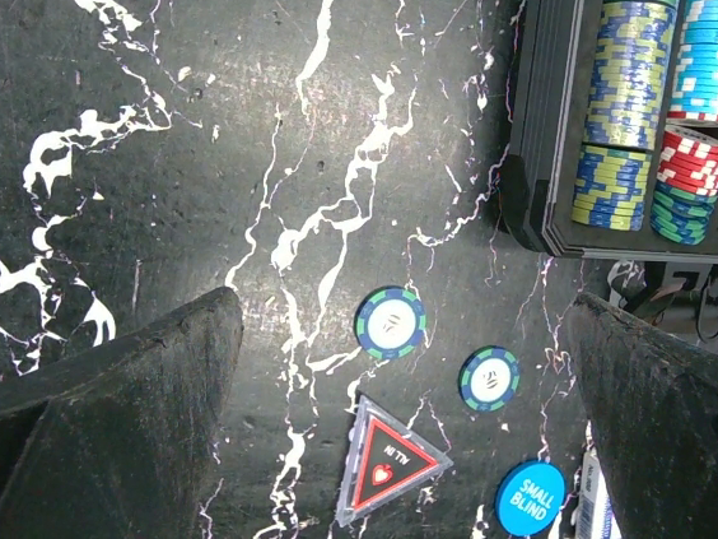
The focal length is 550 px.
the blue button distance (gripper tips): 260 mm
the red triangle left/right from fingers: left by 15 mm
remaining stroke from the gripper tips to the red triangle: 31 mm
